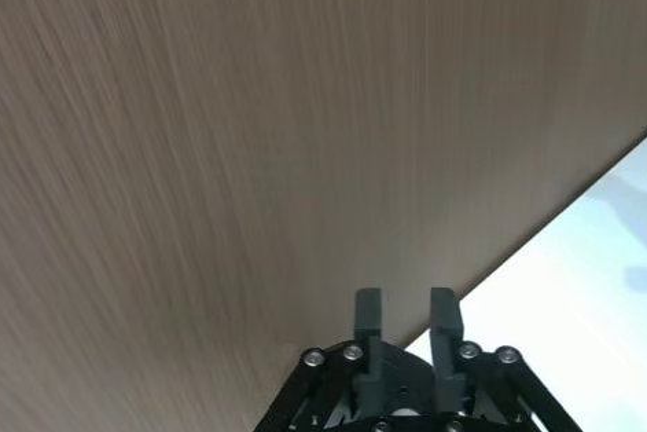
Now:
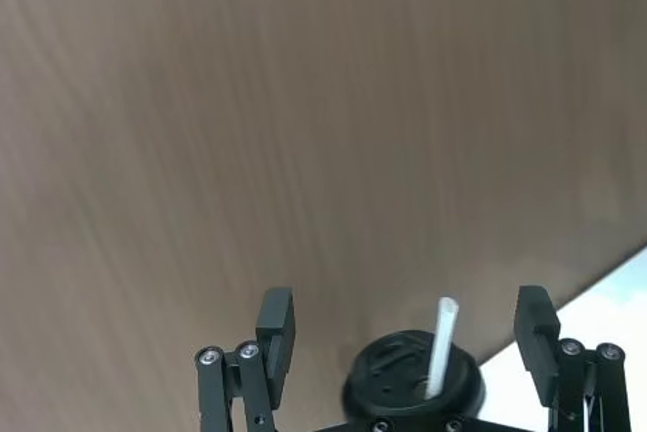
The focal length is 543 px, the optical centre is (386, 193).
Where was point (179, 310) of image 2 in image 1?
[26, 352]
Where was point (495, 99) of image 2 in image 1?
[479, 18]
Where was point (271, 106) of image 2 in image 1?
[163, 31]
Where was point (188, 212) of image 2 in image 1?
[27, 211]
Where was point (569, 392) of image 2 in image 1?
on the gripper
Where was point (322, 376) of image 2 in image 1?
[244, 381]
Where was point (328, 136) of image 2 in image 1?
[257, 76]
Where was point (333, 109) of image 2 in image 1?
[264, 34]
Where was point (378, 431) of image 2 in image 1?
on the gripper
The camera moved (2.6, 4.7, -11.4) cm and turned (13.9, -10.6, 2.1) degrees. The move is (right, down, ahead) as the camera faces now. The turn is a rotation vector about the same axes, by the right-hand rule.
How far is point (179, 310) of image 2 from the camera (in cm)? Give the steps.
Match in image 1: (26, 352)
Lens distortion: small
With the camera's turn undone = (26, 352) rotated by (-13.9, 10.6, -2.1) degrees = (136, 496)
Parallax in y = 496 − 310 = 186 px
Pixels from centre = 496 − 193 = 303 px
Depth = (focal length × move down − pixels from centre × move ahead) / parallax = (543 × 4.7 − 303 × (-11.4)) / 186 = (2552.1 − (-3454.2)) / 186 = 6006.3 / 186 = 32.3 cm
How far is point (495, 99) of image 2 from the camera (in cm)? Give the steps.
Match in image 1: (479, 18)
Lens distortion: small
With the camera's turn undone = (479, 18) rotated by (-13.9, 10.6, -2.1) degrees = (576, 146)
Parallax in x = 576 − 495 = 81 px
Pixels from centre = 576 − 386 = 190 px
Depth = (focal length × move right − pixels from centre × move ahead) / parallax = (543 × 2.6 − 190 × (-11.4)) / 81 = (1411.8 − (-2166)) / 81 = 3577.8 / 81 = 44.2 cm
